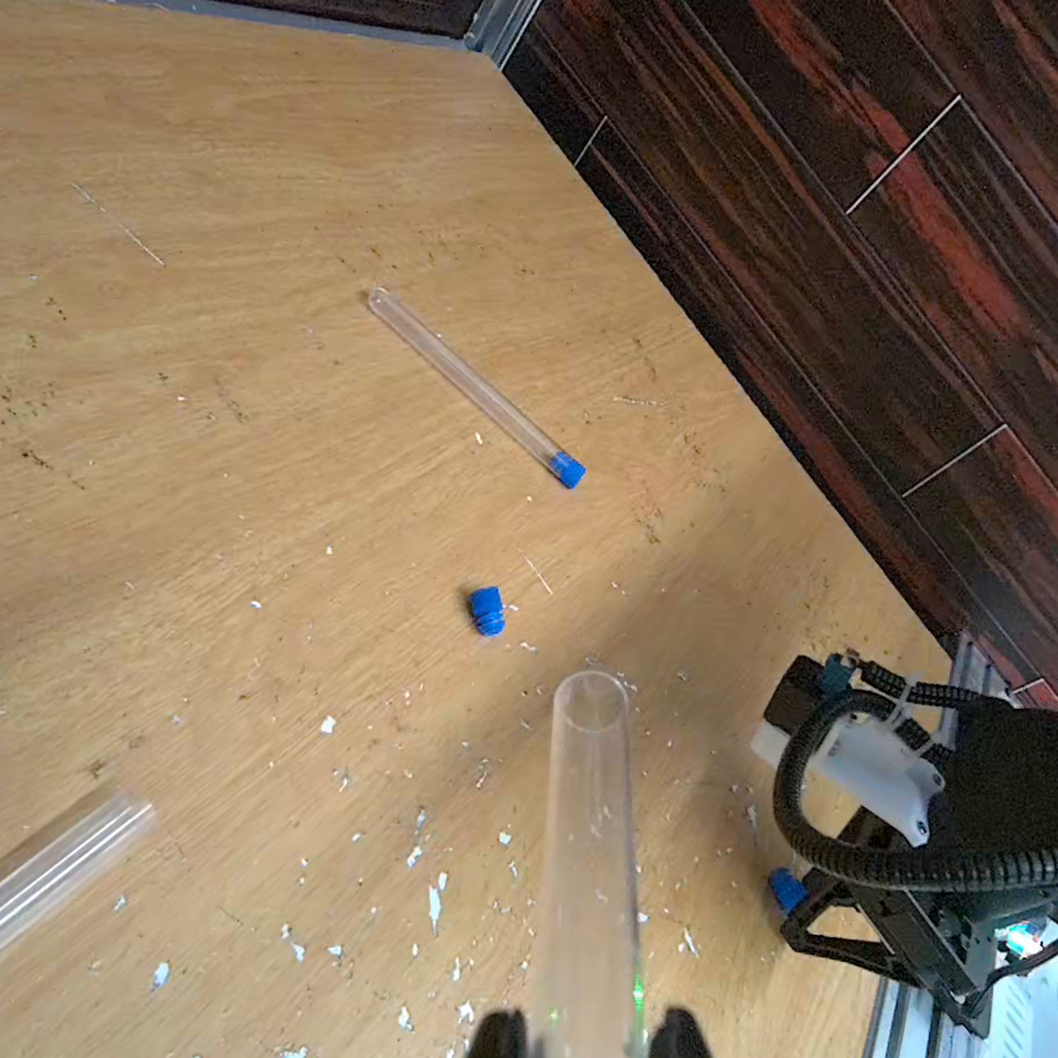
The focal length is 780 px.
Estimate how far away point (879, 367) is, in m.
0.721
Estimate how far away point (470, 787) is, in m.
0.355
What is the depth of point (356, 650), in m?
0.351
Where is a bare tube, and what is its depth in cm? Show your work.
Pixel: (389, 308)
Edges: (370, 292), (579, 481)
Span in the image = √((579 - 370)² + (481 - 292)²) = 282 px
Physical span ≈ 16.4 cm
Depth = focal length × physical span / span in the image = 780 × 16.4 / 282 = 45.4 cm
